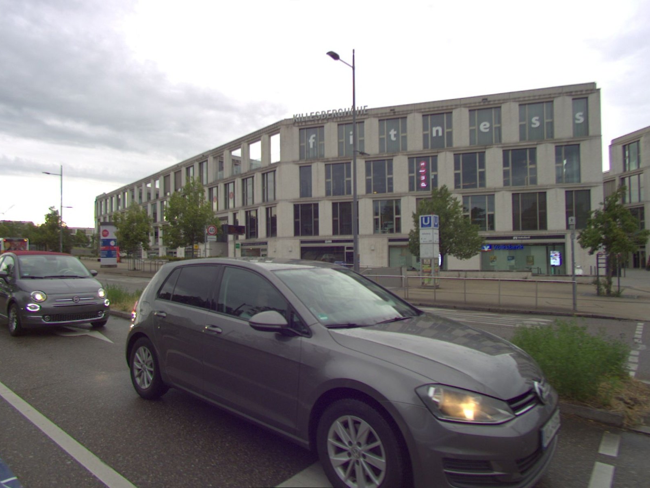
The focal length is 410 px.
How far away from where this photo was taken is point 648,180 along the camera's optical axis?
50.0 m

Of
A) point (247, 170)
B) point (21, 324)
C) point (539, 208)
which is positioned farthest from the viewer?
point (247, 170)

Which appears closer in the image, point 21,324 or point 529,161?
point 21,324

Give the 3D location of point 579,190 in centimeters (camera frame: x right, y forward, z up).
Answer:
(2220, 3718, 454)

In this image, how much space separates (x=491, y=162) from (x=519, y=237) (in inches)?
281

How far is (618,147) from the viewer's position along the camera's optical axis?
5429 centimetres

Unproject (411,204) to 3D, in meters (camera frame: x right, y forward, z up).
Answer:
(8.36, 40.06, 3.73)

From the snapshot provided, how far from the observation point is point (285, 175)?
142ft

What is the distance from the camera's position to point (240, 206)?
49.2 m

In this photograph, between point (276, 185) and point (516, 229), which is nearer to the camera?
point (516, 229)

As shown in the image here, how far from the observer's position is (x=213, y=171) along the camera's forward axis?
179 feet

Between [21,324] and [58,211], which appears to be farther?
[58,211]

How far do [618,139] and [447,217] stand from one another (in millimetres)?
38192

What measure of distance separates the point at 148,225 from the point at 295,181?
53.6 feet

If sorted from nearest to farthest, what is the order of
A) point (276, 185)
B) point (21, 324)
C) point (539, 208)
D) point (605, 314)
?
point (21, 324) → point (605, 314) → point (539, 208) → point (276, 185)

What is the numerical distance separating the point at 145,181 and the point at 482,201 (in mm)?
58350

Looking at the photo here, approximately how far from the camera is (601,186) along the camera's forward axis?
36.3 metres

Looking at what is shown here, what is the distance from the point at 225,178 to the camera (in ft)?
169

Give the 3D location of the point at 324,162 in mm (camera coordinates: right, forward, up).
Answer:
(-108, 42295, 8255)

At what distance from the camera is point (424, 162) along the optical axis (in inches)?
1591

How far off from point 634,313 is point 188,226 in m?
22.8

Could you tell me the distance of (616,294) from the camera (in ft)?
61.4

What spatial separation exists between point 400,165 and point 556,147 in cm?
1349
